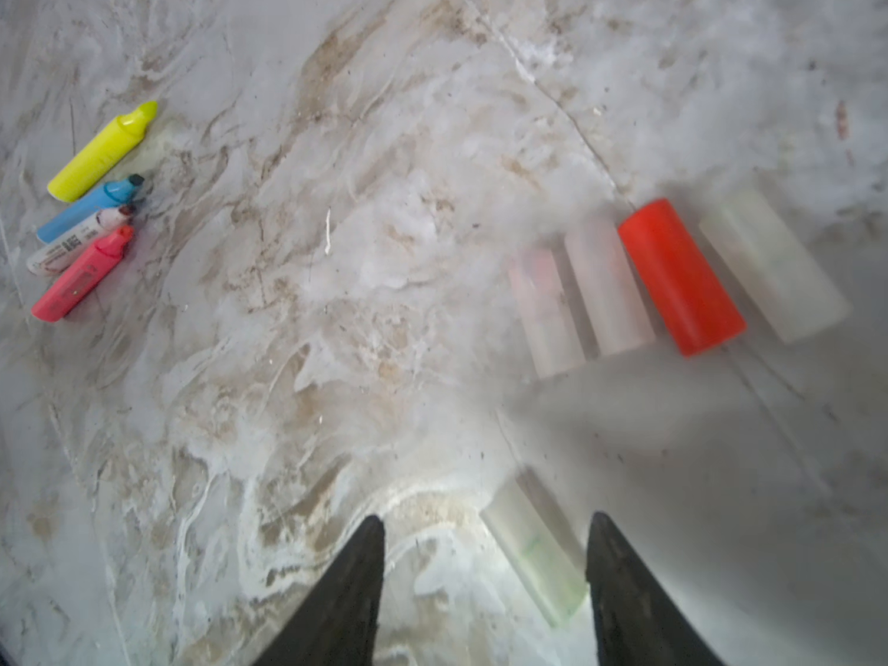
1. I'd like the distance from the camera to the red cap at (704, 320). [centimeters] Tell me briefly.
Its depth is about 10 cm.
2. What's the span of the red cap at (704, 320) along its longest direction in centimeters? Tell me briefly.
That's around 4 cm.
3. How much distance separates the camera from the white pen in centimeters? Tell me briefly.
27 cm or so.
